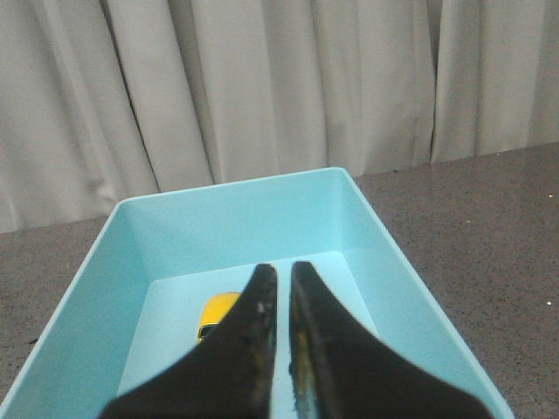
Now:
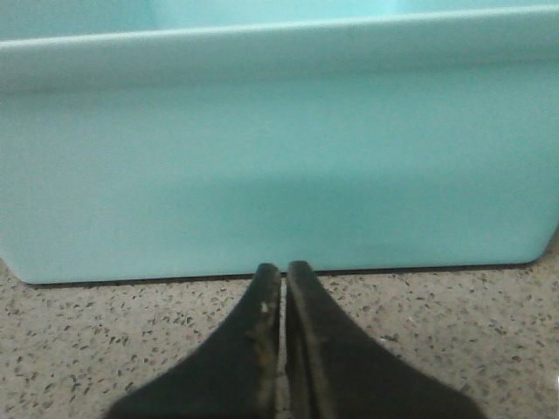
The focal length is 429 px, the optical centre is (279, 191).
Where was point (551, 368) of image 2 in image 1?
out of view
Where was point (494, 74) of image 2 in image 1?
out of view
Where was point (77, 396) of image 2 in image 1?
out of view
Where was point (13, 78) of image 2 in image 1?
out of view
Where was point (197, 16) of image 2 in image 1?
[176, 250]
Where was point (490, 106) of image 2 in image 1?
out of view
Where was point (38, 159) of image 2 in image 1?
out of view
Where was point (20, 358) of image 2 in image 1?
out of view
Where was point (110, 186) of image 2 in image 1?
out of view
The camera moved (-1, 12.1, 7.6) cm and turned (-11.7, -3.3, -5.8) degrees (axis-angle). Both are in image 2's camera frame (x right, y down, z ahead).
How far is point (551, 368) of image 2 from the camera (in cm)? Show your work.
In image 1: out of view, so can't triangulate
Depth: about 14.2 cm
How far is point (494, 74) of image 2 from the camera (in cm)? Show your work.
In image 1: out of view, so can't triangulate
Depth: about 12.1 cm
